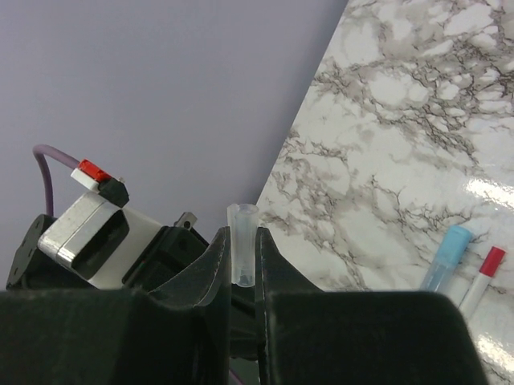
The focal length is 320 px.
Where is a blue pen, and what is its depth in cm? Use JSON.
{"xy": [450, 252], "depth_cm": 34.4}
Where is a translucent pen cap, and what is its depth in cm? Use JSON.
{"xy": [242, 216], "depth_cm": 14.4}
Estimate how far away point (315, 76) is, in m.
0.64
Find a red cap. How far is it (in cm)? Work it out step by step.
Position in the image: (490, 266)
Opposite edges: (485, 274), (499, 248)
Span in the image = √((499 − 485)² + (274 − 248)²) = 30 px
True span ≈ 2.9 cm
Depth = focal length × true span ÷ span in the image = 320 × 2.9 ÷ 30 = 30.9 cm
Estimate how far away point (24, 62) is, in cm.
45.4
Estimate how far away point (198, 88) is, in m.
0.58
